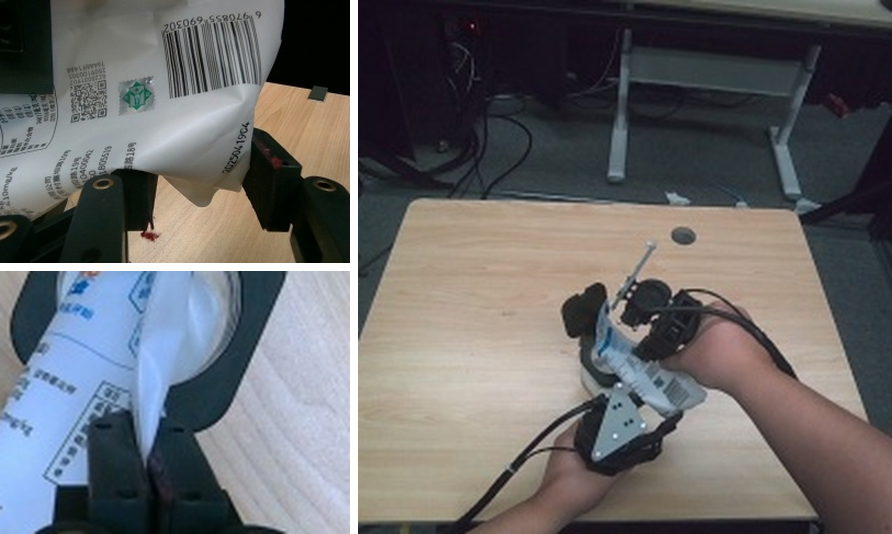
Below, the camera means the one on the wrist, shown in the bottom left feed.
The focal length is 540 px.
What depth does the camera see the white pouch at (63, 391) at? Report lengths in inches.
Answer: 4.6 in
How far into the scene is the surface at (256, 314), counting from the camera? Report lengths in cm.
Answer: 17.4 cm
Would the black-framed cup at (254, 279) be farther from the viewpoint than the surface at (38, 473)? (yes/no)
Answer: Yes
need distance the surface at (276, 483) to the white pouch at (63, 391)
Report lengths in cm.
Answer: 16.4 cm
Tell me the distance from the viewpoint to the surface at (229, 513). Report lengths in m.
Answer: 0.081 m
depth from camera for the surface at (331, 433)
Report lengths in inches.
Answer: 10.4 in
